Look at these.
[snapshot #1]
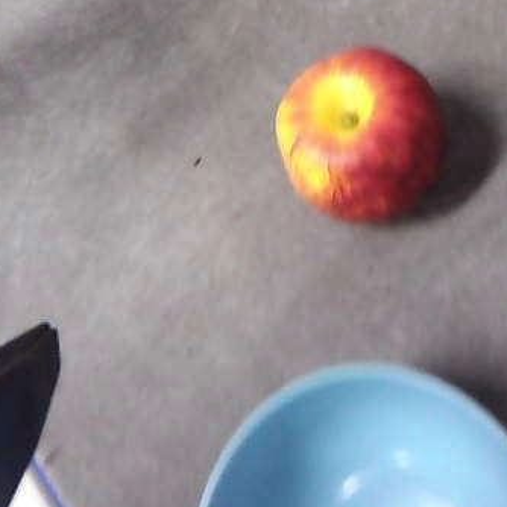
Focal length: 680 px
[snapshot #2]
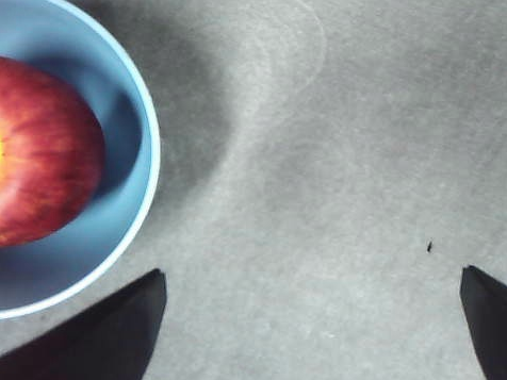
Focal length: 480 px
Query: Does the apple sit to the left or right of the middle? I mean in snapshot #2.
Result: left
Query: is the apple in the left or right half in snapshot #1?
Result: right
